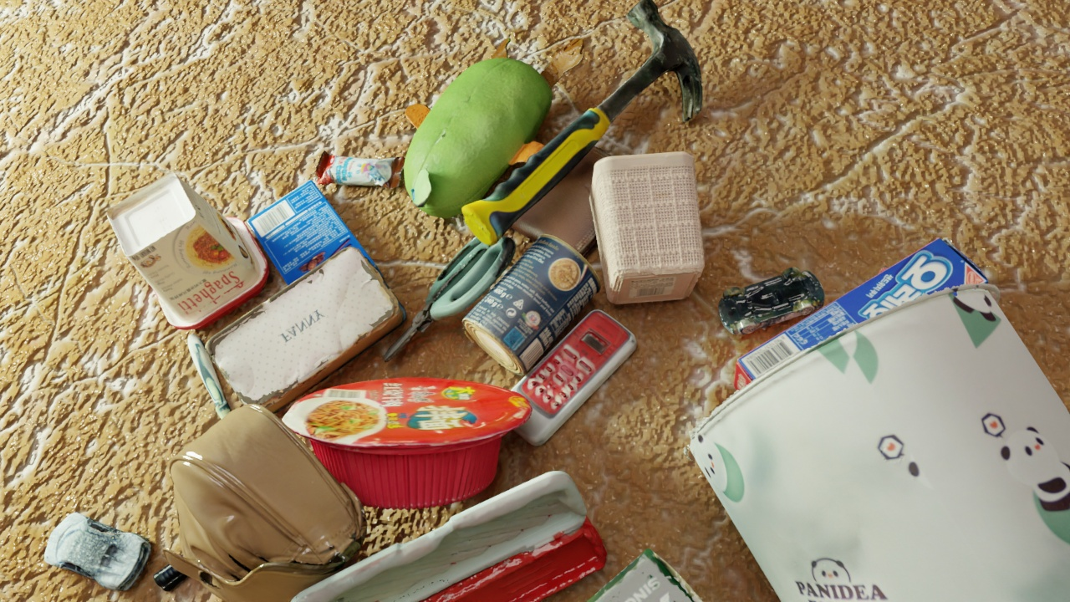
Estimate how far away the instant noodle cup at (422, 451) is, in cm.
61.4
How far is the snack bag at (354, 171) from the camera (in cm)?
85.5
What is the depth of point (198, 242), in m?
0.72
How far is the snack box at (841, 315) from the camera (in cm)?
63.0
